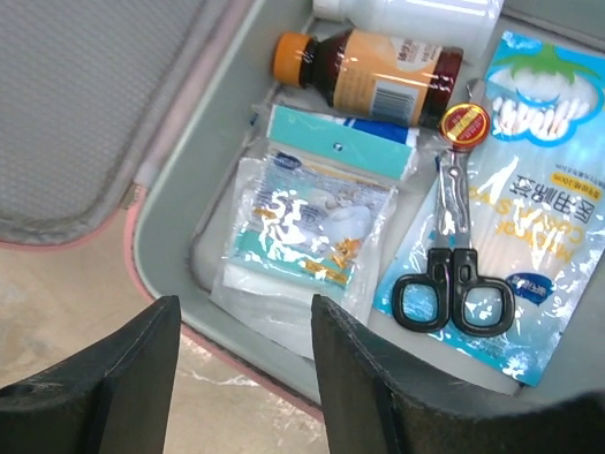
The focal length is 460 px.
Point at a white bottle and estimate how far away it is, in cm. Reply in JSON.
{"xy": [450, 8], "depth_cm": 23.6}
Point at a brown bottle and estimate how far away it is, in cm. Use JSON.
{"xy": [398, 81], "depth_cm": 23.5}
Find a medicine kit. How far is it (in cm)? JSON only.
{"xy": [229, 95], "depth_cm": 23.9}
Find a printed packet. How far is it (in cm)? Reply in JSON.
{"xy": [539, 171], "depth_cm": 24.1}
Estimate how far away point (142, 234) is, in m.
0.23
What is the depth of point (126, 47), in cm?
19.0
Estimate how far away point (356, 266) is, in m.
0.25
